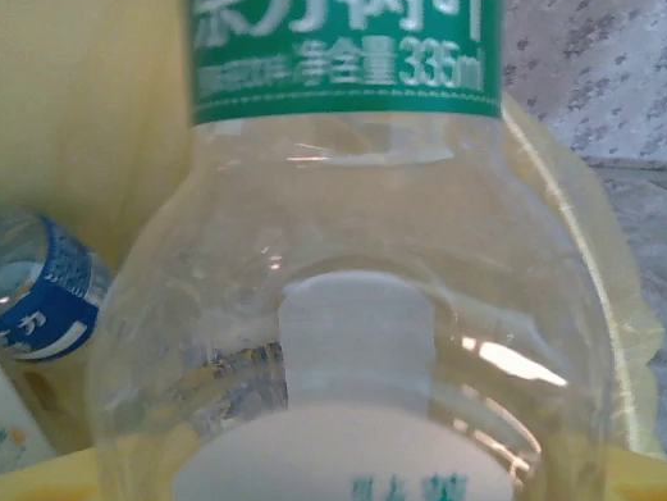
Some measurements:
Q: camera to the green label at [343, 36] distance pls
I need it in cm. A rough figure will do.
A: Depth: 7 cm.
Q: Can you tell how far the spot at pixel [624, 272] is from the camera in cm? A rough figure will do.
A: The spot at pixel [624, 272] sits about 13 cm away.
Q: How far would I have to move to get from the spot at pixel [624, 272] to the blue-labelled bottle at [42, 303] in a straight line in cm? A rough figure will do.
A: It comes to 23 cm.
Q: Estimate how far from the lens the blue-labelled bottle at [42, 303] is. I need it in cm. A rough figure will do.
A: I'd estimate 22 cm.
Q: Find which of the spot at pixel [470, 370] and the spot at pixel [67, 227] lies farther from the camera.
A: I think the spot at pixel [67, 227].
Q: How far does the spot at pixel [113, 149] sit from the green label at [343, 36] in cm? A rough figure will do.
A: Straight line: 19 cm.
